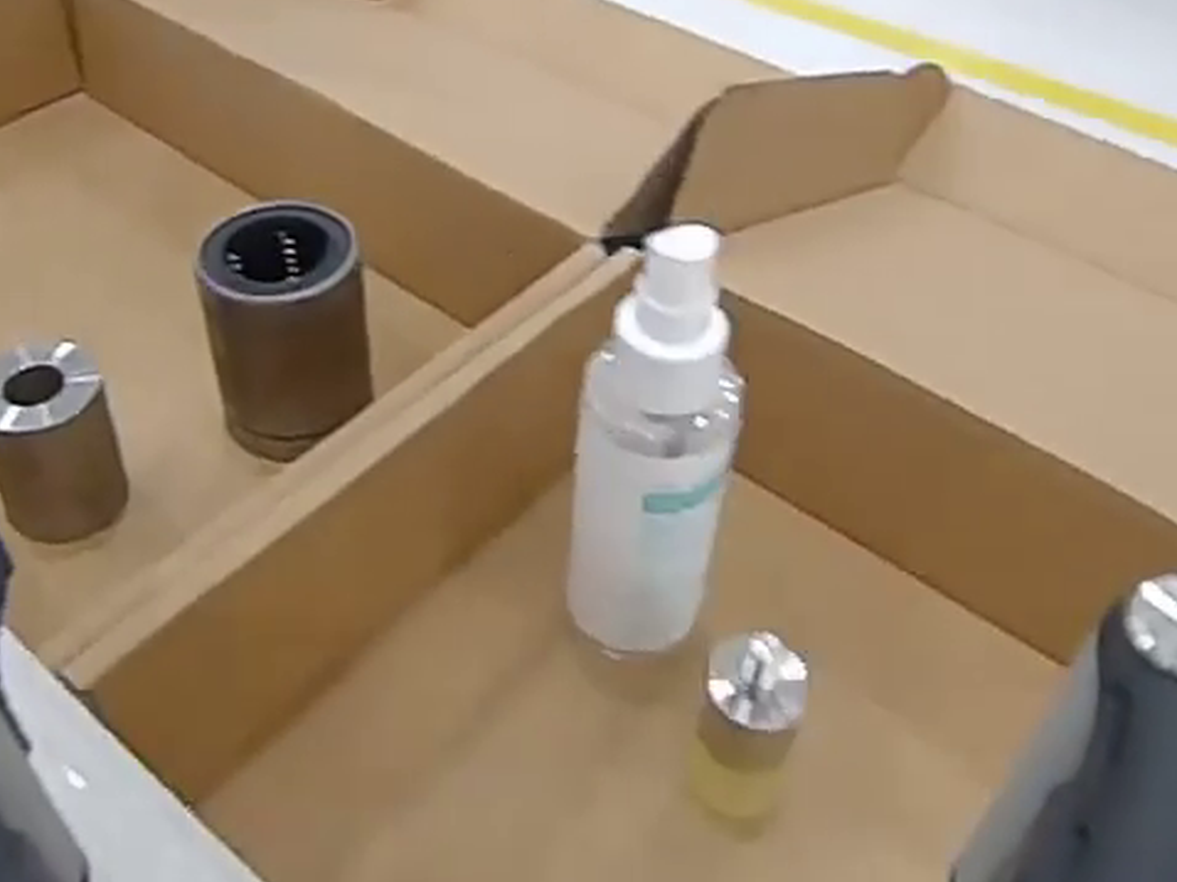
If you're looking at the small white bottle at (658,420) in the image and want to look at the cylindrical bearing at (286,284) next, which way do you shift your gaze, left or right? Format: JSON

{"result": "left"}

If the robot must leave behind whichever item appears nearer the bottom of the photo, which of the cylindrical bearing or the small white bottle at (658,420) does it take? Format: JSON

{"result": "the cylindrical bearing"}

If this camera image were flipped horizontally twice, which side of the small white bottle at (658,420) would the cylindrical bearing be on: left or right? Format: JSON

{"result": "left"}

Which of the cylindrical bearing or the small white bottle at (658,420) sits with a smaller gap to the image's lower border? Format: JSON

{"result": "the small white bottle"}

